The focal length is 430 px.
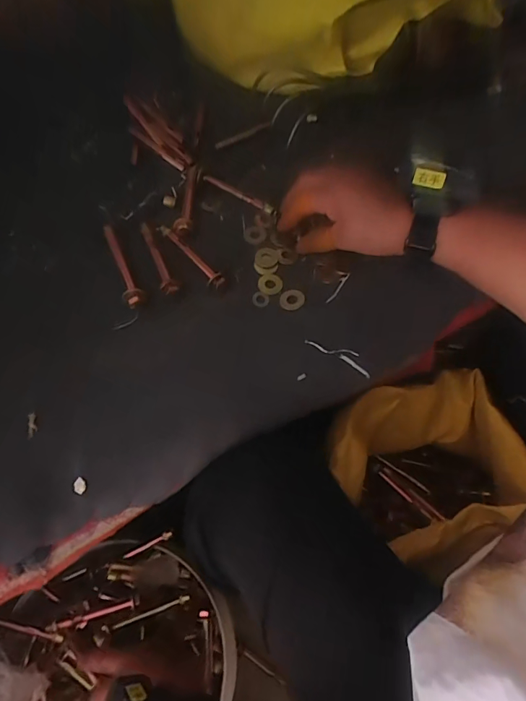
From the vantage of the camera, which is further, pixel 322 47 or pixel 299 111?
pixel 299 111

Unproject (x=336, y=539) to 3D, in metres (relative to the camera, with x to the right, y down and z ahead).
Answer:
(0.070, 0.181, 0.411)

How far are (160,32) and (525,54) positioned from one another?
0.50 m

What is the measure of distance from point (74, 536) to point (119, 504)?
45 mm

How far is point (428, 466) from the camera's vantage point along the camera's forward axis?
0.58 meters

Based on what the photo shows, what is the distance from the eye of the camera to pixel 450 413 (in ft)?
1.69

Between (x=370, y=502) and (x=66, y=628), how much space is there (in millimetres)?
384

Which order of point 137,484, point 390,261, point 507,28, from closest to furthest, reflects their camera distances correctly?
point 137,484
point 390,261
point 507,28

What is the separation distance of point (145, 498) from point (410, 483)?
0.38m

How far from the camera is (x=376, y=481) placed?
57.8cm

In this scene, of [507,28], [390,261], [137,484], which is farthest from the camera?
[507,28]

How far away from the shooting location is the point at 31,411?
36.4 cm

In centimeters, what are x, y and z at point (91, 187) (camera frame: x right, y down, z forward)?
(-19.6, -18.6, 48.8)

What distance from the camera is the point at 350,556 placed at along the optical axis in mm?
400

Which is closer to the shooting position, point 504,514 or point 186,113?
point 504,514

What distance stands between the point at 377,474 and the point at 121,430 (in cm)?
37.2

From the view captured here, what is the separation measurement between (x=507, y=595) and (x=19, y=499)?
352 millimetres

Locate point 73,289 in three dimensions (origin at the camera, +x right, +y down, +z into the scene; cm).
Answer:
(-18.8, -6.0, 42.4)

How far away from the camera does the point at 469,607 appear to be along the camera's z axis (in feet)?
0.93

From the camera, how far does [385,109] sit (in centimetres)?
57.1

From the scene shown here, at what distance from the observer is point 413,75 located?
52.5 cm

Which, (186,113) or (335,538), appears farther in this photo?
(186,113)

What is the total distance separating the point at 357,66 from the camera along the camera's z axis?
55.8cm
